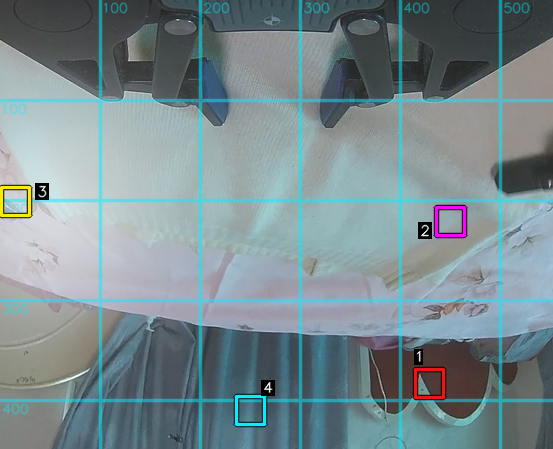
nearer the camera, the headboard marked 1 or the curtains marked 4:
the curtains
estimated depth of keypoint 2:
21.6cm
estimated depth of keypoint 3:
23.7cm
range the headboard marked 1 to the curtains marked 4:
105.4cm
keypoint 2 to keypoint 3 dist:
40.2cm
